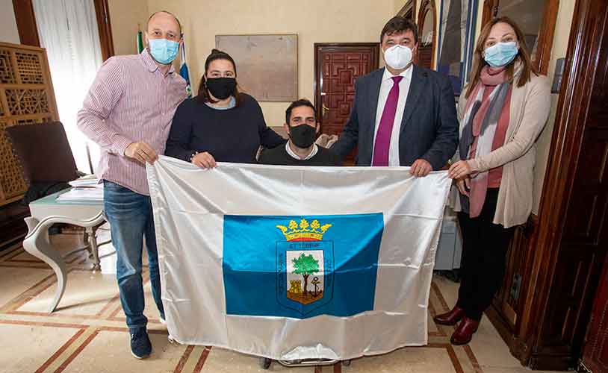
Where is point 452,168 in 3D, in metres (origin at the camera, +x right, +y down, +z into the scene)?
(0.62, -0.07, 1.51)

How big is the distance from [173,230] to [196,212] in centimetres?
14

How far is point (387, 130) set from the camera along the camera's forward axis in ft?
5.64

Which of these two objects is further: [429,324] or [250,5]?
[250,5]

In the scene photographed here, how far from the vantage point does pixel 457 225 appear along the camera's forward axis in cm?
242

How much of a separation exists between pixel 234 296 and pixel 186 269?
0.25m

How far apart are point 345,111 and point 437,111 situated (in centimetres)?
463

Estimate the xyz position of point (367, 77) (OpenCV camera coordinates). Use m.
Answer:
(0.32, -0.55, 1.79)

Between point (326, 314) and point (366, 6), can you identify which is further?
point (366, 6)

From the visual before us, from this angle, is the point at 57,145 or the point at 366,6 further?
the point at 366,6

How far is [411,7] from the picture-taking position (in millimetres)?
4371

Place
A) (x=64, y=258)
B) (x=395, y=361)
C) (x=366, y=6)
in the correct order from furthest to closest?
(x=366, y=6) → (x=64, y=258) → (x=395, y=361)

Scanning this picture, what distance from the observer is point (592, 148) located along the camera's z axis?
144 centimetres

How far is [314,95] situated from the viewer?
20.2 ft

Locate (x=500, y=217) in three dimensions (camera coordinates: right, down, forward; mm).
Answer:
(884, 139, 1608)

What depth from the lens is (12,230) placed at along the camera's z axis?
3.26 metres

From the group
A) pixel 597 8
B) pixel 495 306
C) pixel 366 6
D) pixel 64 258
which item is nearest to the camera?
pixel 597 8

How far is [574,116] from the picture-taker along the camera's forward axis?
4.66 ft

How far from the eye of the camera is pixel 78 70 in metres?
4.31

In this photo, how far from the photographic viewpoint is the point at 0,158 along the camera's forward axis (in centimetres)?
316

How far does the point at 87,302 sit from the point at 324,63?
196 inches

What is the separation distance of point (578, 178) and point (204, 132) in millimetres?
1599

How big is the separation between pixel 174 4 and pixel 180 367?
5934 mm
